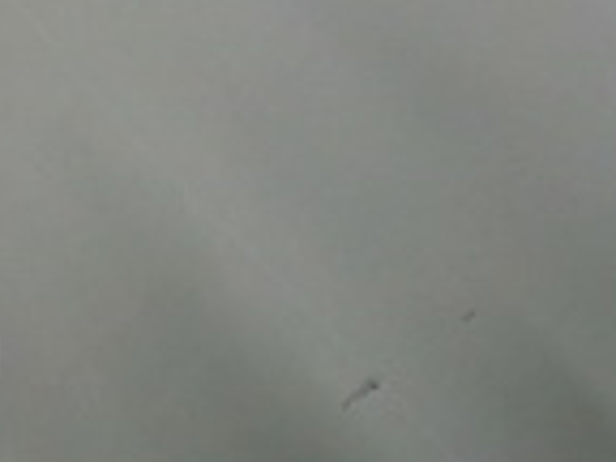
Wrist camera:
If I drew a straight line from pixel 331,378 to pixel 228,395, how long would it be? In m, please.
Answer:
0.015 m
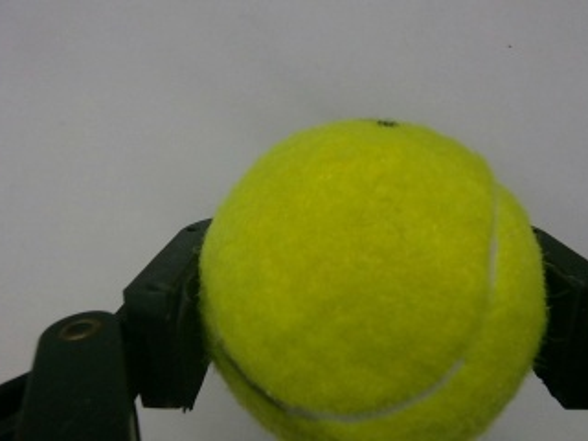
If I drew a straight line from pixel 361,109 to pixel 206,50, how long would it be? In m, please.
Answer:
0.085 m
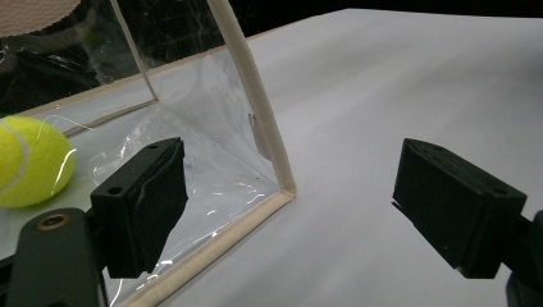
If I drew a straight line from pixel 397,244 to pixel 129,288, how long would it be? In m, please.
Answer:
0.151 m
